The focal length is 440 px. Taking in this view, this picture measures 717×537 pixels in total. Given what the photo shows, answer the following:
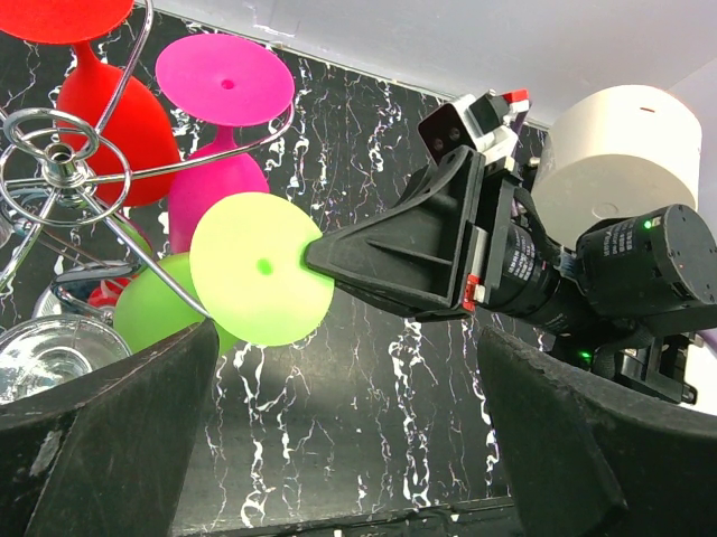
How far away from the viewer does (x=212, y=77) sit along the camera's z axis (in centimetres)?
24.4

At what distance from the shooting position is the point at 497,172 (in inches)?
9.98

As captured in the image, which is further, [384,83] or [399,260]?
[384,83]

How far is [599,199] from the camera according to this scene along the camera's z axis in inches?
27.62

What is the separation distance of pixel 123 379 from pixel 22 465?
0.095 ft

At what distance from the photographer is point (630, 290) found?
0.771ft

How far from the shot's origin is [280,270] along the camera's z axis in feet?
0.691

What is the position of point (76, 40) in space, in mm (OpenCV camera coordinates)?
(-136, -115, 215)

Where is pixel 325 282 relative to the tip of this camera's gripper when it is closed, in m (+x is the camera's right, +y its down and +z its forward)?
(-0.011, -0.013, 0.076)

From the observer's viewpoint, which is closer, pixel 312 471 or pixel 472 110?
pixel 472 110

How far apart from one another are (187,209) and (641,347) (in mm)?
312

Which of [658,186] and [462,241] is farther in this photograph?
[658,186]

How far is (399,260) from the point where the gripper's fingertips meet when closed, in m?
0.097

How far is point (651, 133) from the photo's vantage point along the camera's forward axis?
640 millimetres

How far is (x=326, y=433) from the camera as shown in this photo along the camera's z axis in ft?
1.783

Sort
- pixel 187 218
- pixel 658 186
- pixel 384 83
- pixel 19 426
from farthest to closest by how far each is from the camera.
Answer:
pixel 384 83, pixel 658 186, pixel 187 218, pixel 19 426

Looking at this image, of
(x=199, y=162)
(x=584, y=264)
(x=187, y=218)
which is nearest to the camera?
(x=199, y=162)

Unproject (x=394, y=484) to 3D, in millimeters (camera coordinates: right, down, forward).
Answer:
(57, 272, 555)

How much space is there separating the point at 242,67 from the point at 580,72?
82.9 centimetres

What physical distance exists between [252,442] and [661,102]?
77.2cm

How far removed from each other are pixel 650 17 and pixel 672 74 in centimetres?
17.7

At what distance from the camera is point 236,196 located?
0.206m

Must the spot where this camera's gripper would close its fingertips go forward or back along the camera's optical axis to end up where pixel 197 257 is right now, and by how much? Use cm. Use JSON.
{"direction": "forward", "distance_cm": 3.7}

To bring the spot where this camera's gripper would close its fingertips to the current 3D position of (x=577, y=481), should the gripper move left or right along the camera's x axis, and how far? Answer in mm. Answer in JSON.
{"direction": "right", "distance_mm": 44}

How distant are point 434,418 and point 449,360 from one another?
0.090 meters

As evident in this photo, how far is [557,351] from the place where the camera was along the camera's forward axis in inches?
12.51

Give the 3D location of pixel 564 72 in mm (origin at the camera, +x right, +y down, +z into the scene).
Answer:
(415, -388, 844)
